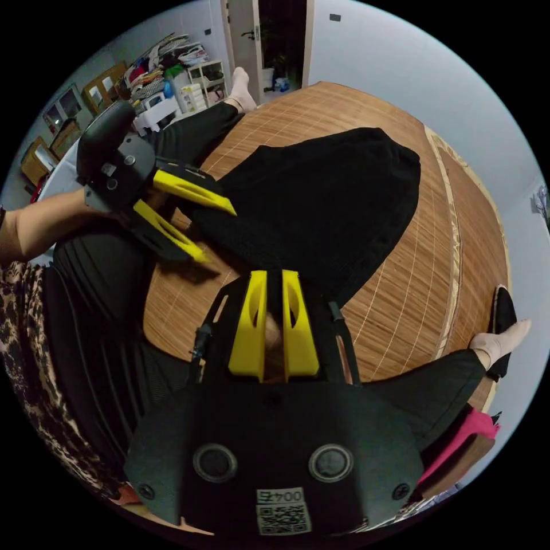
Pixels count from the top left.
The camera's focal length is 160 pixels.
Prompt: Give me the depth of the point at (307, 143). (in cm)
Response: 31.9

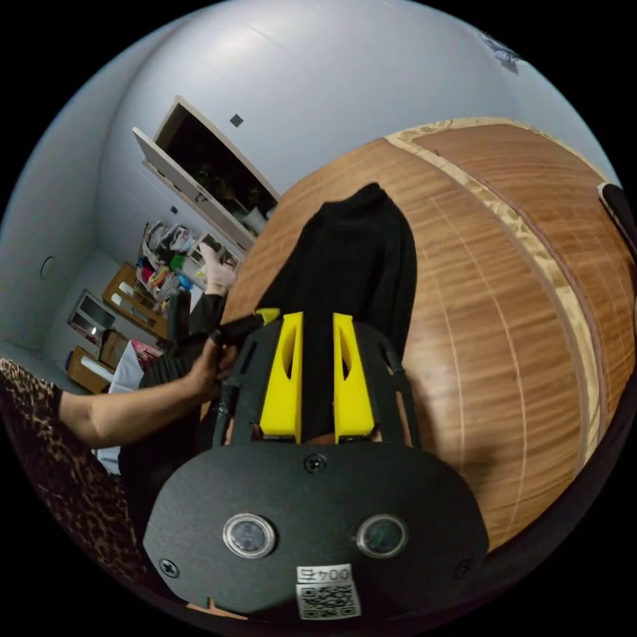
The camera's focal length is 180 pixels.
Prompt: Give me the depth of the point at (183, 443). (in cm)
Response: 32.9

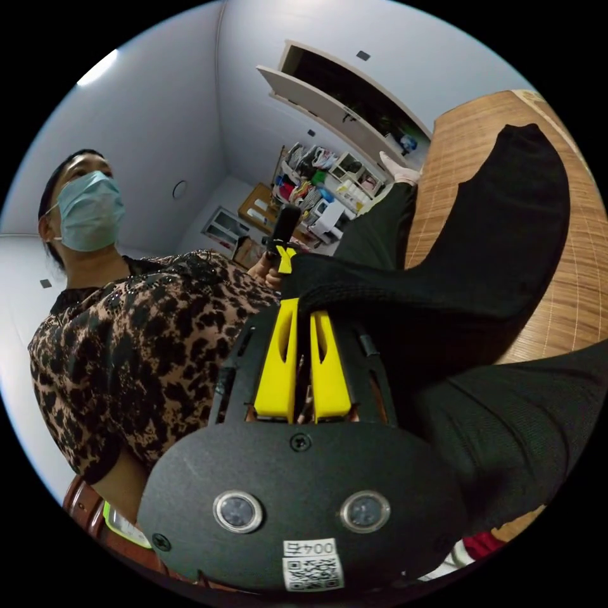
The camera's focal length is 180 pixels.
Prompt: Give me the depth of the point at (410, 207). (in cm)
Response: 57.3

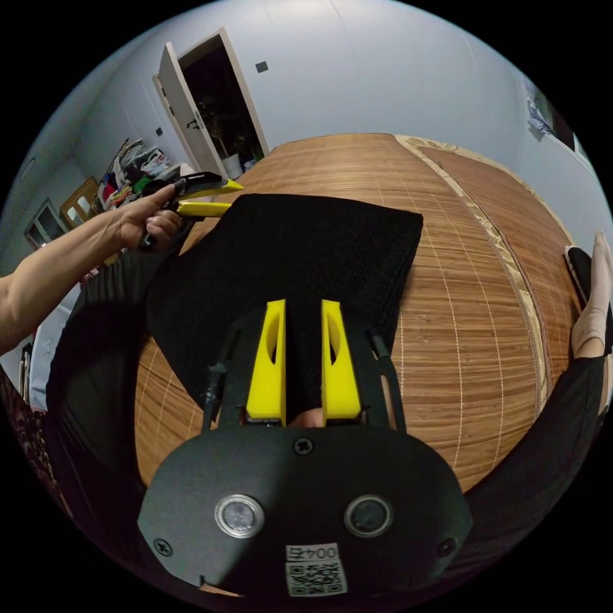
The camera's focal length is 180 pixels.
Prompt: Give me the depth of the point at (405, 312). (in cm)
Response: 20.2

